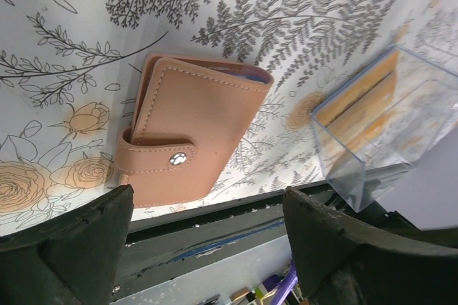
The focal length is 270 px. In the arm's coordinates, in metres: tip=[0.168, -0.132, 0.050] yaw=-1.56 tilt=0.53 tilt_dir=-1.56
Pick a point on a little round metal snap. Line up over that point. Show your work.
Little round metal snap: at (179, 158)
Going straight down, the gripper lands at: (186, 161)
Error right in the image: about -0.004 m
Error up in the image: about 0.005 m
Image right, in the arm's axes = (cos(yaw), sin(yaw)) = (cos(-1.56), sin(-1.56)) = (0.011, -1.000)
Image up, in the arm's axes = (-sin(yaw), cos(yaw)) = (1.000, 0.011)
Move = error right * image right + error up * image up = -0.004 * (0.011, -1.000) + 0.005 * (1.000, 0.011) = (0.005, 0.004) m
New position = tip + move = (0.168, -0.132) + (0.005, 0.004) = (0.173, -0.128) m
Length of the move = sqrt(0.005^2 + 0.004^2) = 0.006 m
Lined up already (within 0.02 m)? 0.006 < 0.02, so yes
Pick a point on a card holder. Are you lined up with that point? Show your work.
Card holder: at (201, 95)
Going straight down, the gripper lands at: (186, 161)
Error right in the image: about 0.012 m
Error up in the image: about 0.042 m
Image right, in the arm's axes = (cos(yaw), sin(yaw)) = (cos(-1.56), sin(-1.56)) = (0.011, -1.000)
Image up, in the arm's axes = (-sin(yaw), cos(yaw)) = (1.000, 0.011)
Move = error right * image right + error up * image up = 0.012 * (0.011, -1.000) + 0.042 * (1.000, 0.011) = (0.042, -0.012) m
New position = tip + move = (0.168, -0.132) + (0.042, -0.012) = (0.210, -0.144) m
Length of the move = sqrt(0.042^2 + (-0.012)^2) = 0.044 m
Lined up (within 0.02 m)? 0.044 >= 0.02, so no
